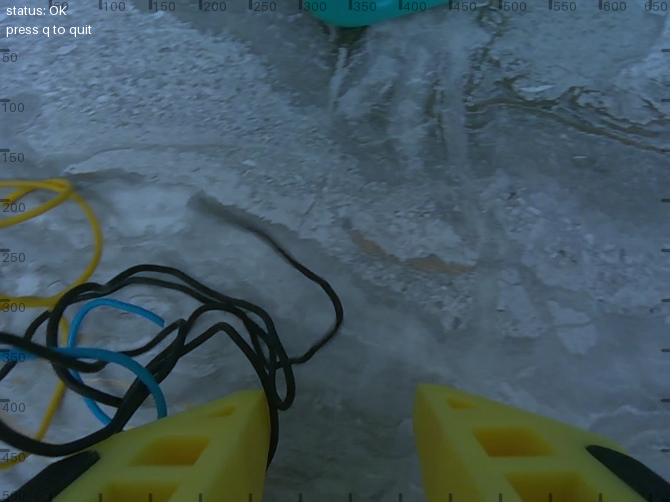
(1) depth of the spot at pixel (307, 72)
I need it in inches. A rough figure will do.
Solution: 5
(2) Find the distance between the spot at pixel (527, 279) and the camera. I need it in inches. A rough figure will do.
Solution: 5
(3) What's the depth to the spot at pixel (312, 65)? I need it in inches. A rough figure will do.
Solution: 5
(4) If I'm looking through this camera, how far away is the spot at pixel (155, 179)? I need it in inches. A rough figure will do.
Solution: 5
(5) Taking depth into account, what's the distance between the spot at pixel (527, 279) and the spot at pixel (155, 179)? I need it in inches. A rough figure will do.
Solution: 4
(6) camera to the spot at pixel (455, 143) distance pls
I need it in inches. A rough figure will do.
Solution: 5
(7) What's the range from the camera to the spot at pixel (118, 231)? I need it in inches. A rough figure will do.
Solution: 4
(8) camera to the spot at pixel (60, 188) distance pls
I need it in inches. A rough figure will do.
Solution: 5
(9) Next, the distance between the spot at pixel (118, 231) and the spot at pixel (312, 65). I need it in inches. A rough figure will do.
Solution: 3
